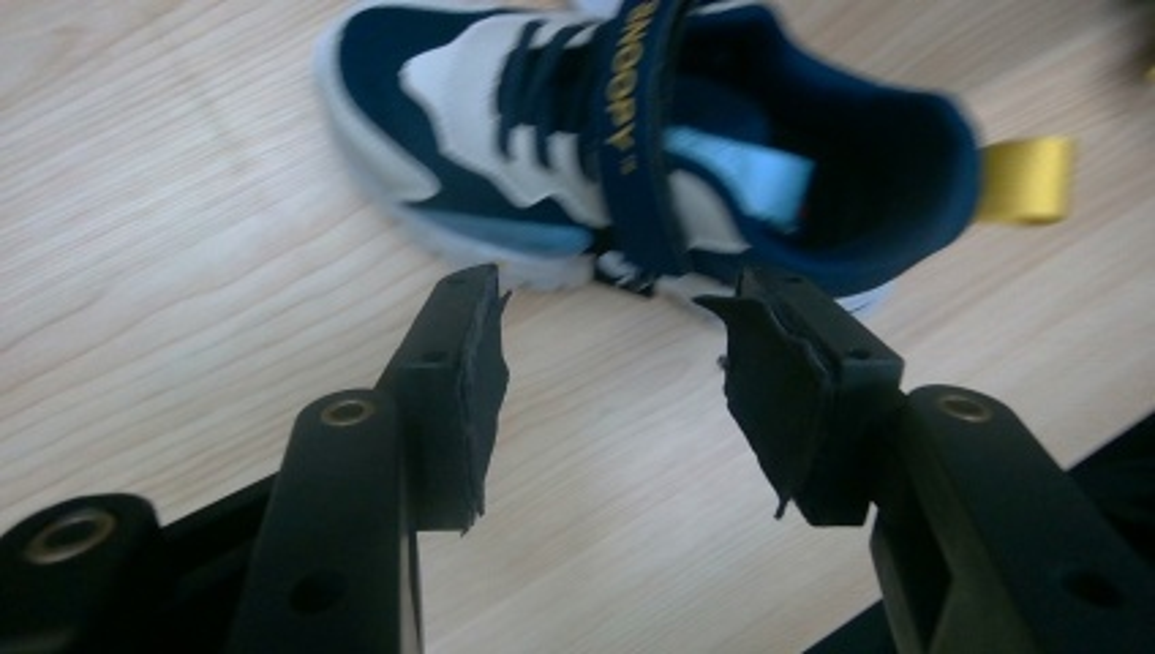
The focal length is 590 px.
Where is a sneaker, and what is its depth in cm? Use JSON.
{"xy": [638, 148], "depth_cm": 15.2}
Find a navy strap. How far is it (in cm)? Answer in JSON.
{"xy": [644, 28], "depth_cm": 15.3}
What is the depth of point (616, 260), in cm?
19.6
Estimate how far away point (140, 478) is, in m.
0.217
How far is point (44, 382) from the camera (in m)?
0.215
